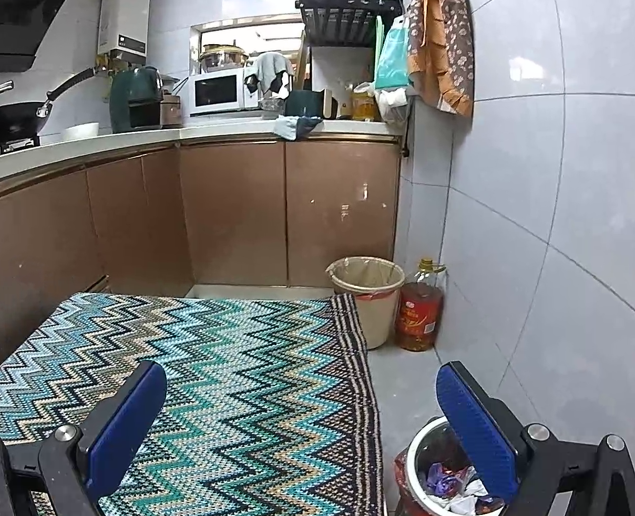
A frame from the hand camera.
For this image, determine the depth of the oil bottle located at (420, 308).
(A) 338 millimetres (B) 1096 millimetres (C) 609 millimetres (D) 1974 millimetres
-> B
What distance separates pixel (52, 186) from the camera?
(A) 351 millimetres (B) 535 millimetres
-> B
Can you tell if the full trash bin located at (452, 489) is closer to the camera than the lined beige bin located at (368, 298)?
(A) Yes (B) No
-> A
which of pixel (393, 182) and pixel (120, 278) does the camera see from farther away
(A) pixel (393, 182) (B) pixel (120, 278)
-> A
What distance separates pixel (395, 317) from the camera?
(A) 380 millimetres (B) 1178 millimetres (C) 669 millimetres
-> B
how far away is the lined beige bin located at (368, 298) from the oil bottle located at (420, 308)
(A) 208 millimetres (B) 117 millimetres
-> A
Camera distance of pixel (254, 240)?
(A) 2472 millimetres (B) 4495 millimetres (C) 1360 millimetres
-> C
Work out how far pixel (120, 278) is from the full trash bin located at (452, 489).
(A) 1032 millimetres (B) 481 millimetres
-> A
